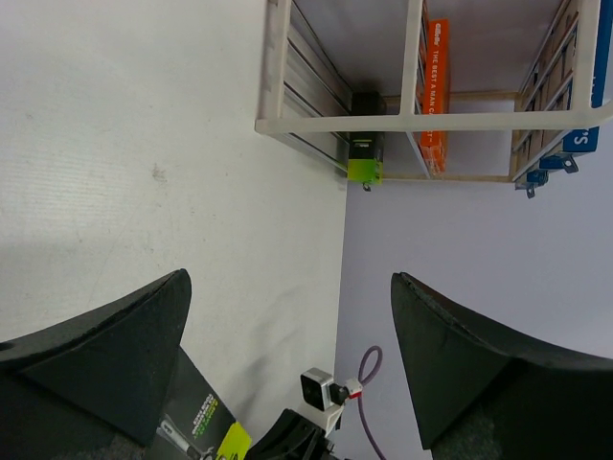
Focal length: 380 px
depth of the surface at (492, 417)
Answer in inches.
I'd say 2.7 in.
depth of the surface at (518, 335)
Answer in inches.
I'd say 3.3 in.
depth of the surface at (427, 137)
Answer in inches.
I'd say 20.3 in.
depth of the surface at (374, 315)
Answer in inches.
I'd say 37.1 in.
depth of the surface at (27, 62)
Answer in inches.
I'd say 8.9 in.
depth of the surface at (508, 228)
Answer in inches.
I'd say 32.6 in.
